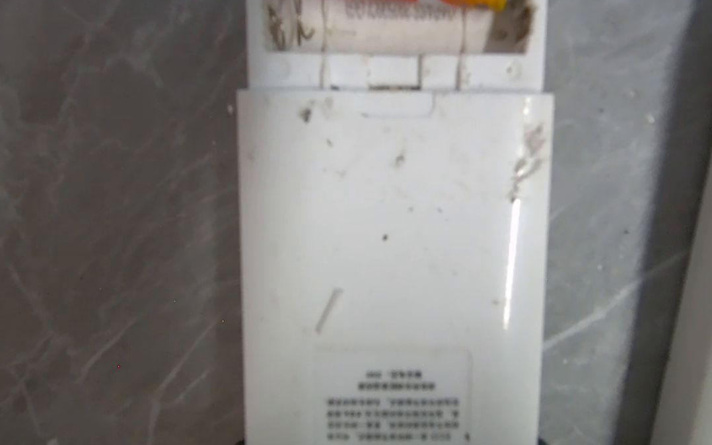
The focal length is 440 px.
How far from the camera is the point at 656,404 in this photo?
0.09 m

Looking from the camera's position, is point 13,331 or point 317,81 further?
point 13,331

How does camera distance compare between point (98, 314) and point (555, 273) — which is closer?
point (555, 273)

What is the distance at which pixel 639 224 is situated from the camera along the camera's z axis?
0.281 ft

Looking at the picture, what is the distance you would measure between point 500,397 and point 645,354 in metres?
0.04

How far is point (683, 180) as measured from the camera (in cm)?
8.2

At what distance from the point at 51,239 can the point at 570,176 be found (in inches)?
4.89

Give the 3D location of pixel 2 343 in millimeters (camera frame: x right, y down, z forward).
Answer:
(-93, 30, 127)

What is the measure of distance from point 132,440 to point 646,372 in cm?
12.7

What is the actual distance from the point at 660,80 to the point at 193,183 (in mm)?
101

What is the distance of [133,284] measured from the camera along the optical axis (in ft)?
0.38

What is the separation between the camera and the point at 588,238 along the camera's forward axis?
0.09 metres

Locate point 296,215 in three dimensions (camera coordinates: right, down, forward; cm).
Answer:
(-1.0, -0.1, 7.7)

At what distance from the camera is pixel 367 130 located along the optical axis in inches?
2.93

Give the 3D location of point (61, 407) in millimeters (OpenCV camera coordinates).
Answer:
(-78, 46, 126)

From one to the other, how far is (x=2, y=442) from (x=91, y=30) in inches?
4.28

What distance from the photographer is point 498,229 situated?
7.4 cm

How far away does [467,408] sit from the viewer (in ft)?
0.26

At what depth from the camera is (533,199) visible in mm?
73
